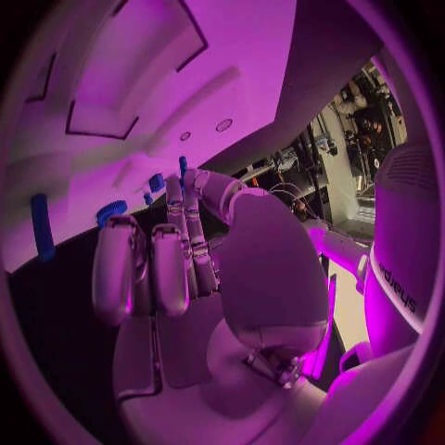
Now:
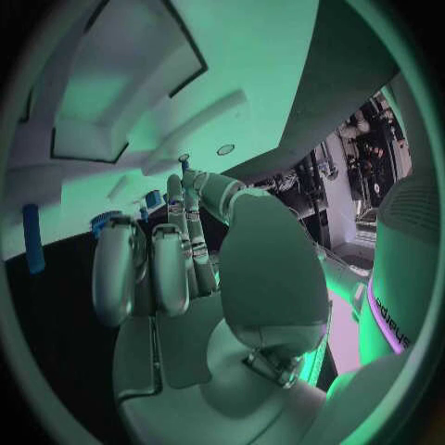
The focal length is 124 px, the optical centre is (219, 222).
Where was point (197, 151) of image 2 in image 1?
[198, 128]
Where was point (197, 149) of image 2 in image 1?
[198, 126]
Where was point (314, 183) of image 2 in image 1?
[313, 159]
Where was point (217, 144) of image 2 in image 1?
[216, 119]
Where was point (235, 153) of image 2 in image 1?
[233, 128]
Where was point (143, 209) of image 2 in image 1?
[147, 194]
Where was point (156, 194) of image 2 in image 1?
[159, 177]
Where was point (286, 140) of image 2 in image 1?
[281, 113]
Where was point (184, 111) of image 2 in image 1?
[187, 88]
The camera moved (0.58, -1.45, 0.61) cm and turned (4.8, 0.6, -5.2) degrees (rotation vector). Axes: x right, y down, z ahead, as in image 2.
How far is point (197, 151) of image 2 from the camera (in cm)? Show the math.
In image 1: (198, 128)
Lens distortion: too large to triangulate
Depth ≈ 12.1 cm
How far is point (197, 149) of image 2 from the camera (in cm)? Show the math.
In image 1: (198, 126)
Lens distortion: too large to triangulate
Depth ≈ 11.8 cm
